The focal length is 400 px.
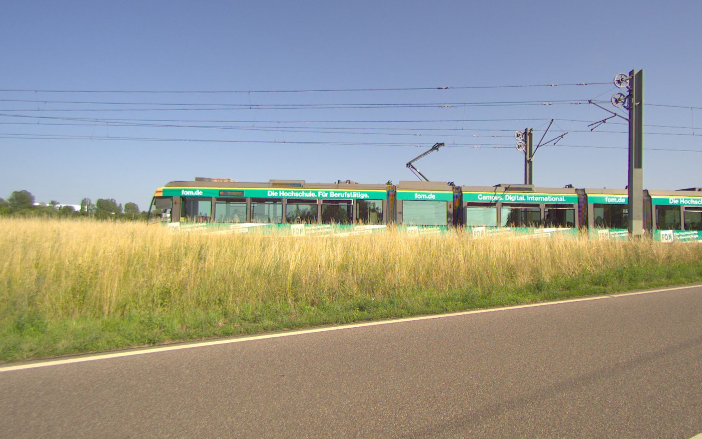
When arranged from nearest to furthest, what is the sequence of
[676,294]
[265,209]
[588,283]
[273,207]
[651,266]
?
[676,294] → [588,283] → [651,266] → [265,209] → [273,207]

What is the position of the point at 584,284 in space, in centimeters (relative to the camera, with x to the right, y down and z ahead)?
(550, 146, 947)

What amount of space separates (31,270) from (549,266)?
37.8ft

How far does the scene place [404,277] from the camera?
897 centimetres

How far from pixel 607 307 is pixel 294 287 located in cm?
565

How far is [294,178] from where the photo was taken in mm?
21045

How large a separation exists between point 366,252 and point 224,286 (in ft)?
14.5

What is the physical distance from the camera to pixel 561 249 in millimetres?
11791

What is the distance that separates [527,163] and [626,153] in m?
9.14

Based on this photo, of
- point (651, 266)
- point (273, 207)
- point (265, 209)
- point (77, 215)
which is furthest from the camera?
point (273, 207)

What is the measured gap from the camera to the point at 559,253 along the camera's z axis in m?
11.4

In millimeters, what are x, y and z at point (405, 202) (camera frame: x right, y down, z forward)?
(2783, -817, 20748)

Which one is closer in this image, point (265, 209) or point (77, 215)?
point (77, 215)

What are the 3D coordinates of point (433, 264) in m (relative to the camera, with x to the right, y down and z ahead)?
(1.94, 1.04, 9.57)

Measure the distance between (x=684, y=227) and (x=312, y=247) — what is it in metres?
21.7

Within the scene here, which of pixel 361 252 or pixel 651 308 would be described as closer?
pixel 651 308

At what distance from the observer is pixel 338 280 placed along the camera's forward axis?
26.4 ft

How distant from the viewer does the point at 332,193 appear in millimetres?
20611

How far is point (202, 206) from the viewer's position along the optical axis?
22.9 m

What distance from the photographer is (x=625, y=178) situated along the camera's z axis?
16074 millimetres

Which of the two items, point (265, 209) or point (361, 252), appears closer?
point (361, 252)

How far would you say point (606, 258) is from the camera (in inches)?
486

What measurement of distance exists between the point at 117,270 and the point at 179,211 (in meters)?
14.3
